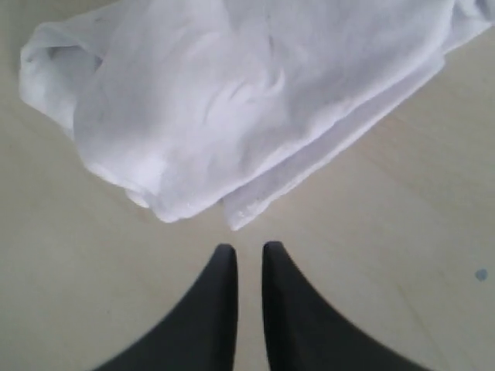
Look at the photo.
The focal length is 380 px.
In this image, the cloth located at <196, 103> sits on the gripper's left.
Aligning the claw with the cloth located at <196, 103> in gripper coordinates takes 26 mm to the left and 38 mm up.
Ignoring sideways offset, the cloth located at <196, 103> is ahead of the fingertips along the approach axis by 92 mm.
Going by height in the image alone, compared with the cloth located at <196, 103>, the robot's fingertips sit lower.
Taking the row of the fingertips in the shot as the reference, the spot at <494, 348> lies below it.
